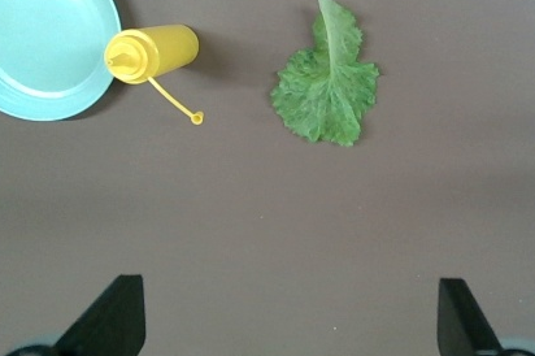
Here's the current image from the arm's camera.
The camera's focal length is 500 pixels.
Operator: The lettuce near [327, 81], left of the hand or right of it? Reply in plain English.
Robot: Compared with the jaws, the lettuce near [327, 81] is off to the right.
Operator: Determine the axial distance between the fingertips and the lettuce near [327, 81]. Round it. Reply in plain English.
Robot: To be level with the lettuce near [327, 81], the gripper must still advance 41cm.
